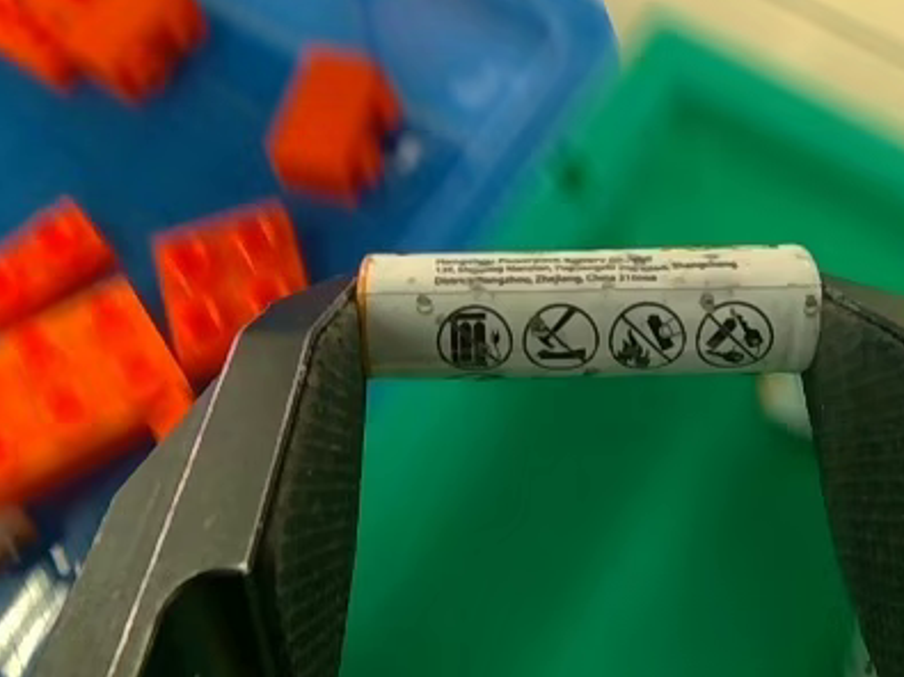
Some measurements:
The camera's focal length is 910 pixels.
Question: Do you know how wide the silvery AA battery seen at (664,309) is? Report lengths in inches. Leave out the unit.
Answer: 0.5

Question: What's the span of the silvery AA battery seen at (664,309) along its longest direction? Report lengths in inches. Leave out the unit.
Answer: 1.8

